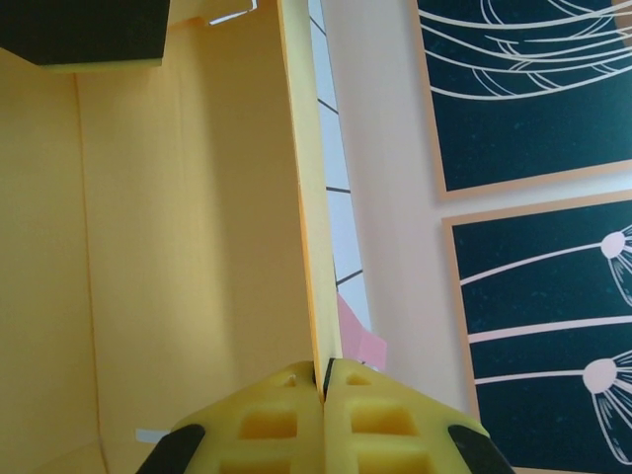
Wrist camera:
Q1. Which is closer to where the photo was taken from, the point at (432, 40) or the point at (146, 272)?
Options: the point at (432, 40) | the point at (146, 272)
A1. the point at (146, 272)

Q2. i need the depth for the point at (69, 244)
Options: 6.5 centimetres | 16.1 centimetres | 25.4 centimetres | 10.2 centimetres
A2. 16.1 centimetres

Q3. Quick check: how far is the point at (343, 132) from the point at (549, 383)?
Options: 79.4 centimetres | 158.1 centimetres | 39.9 centimetres
A3. 39.9 centimetres

Q4. What's the camera depth reading for the point at (102, 161)?
Options: 3.5 centimetres | 7.6 centimetres | 16.4 centimetres | 35.6 centimetres
A4. 16.4 centimetres

Q5. Estimate the camera's range to the point at (343, 132).
Options: 14.1 centimetres | 51.5 centimetres | 27.0 centimetres
A5. 51.5 centimetres

